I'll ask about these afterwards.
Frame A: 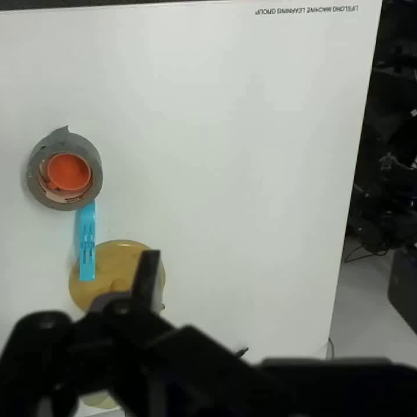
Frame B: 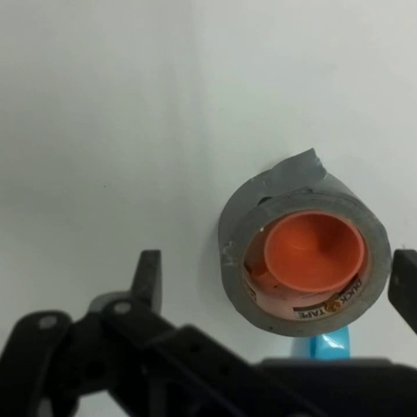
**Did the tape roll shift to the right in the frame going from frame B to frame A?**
no

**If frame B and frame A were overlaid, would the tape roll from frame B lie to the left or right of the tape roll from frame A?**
right

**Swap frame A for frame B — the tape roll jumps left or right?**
right

